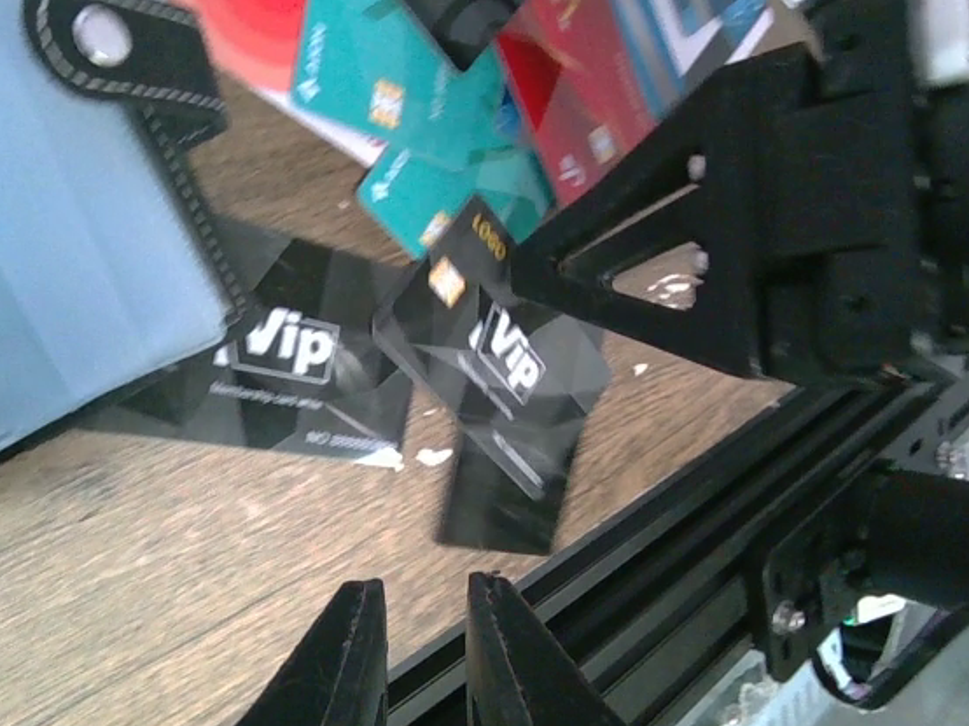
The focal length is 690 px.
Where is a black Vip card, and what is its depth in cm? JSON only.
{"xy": [305, 385], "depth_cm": 17.5}
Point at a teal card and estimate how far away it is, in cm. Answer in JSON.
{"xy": [371, 74], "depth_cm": 17.8}
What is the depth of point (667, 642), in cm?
27.2
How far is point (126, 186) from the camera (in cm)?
13.6
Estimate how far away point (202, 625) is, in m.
0.17
